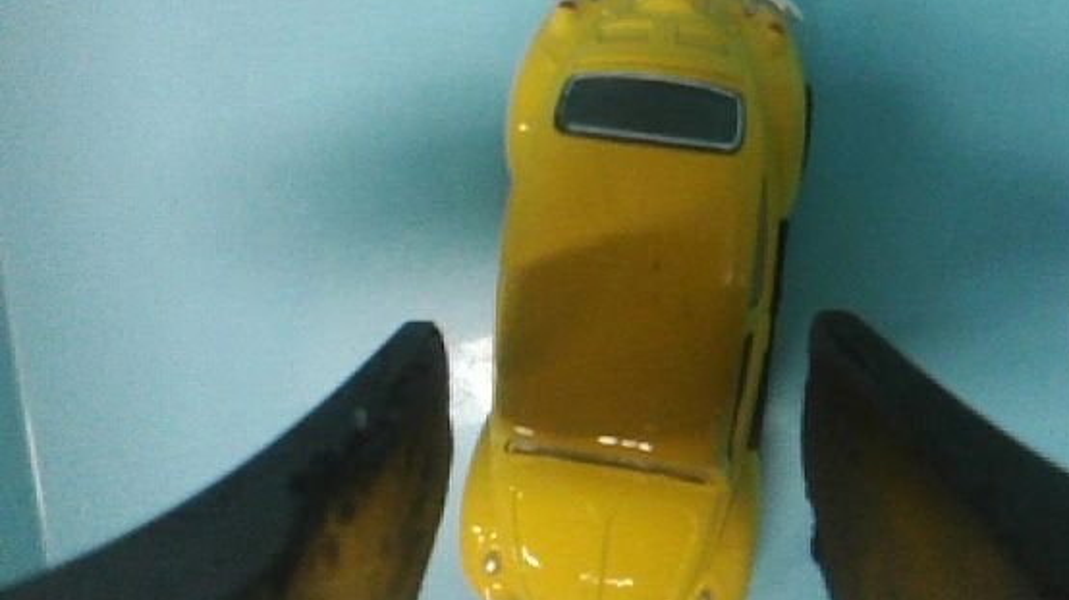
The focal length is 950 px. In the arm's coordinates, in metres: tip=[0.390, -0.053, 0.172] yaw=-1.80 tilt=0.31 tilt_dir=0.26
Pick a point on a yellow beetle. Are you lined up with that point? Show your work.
Yellow beetle: at (649, 390)
Where the gripper would land: (626, 397)
Offset right in the image ≈ 0.003 m
Offset up in the image ≈ 0.002 m
Image right, in the arm's axes = (cos(yaw), sin(yaw)) = (cos(-1.80), sin(-1.80)) = (-0.227, -0.974)
Image up, in the arm's axes = (-sin(yaw), cos(yaw)) = (0.974, -0.227)
Move = offset right × image right + offset up × image up = 0.003 × (-0.227, -0.974) + 0.002 × (0.974, -0.227) = (0.001, -0.003) m
Goal = tip + move = (0.390, -0.053) + (0.001, -0.003) = (0.391, -0.056) m
Length of the move = √(0.001² + (-0.003)²) = 0.003 m
Lined up (within 0.02 m)? 0.003 < 0.02, so yes
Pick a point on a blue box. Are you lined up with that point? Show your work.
Blue box: at (232, 27)
Where the gripper would land: (626, 397)
Offset right in the image ≈ -0.077 m
Offset up in the image ≈ 0.049 m
Image right, in the arm's axes = (cos(yaw), sin(yaw)) = (cos(-1.80), sin(-1.80)) = (-0.227, -0.974)
Image up, in the arm's axes = (-sin(yaw), cos(yaw)) = (0.974, -0.227)
Move = offset right × image right + offset up × image up = -0.077 × (-0.227, -0.974) + 0.049 × (0.974, -0.227) = (0.065, 0.064) m
Goal = tip + move = (0.390, -0.053) + (0.065, 0.064) = (0.455, 0.011) m
Length of the move = √(0.065² + 0.064²) = 0.091 m
Lined up (within 0.02 m)? 0.091 ≥ 0.02, so no
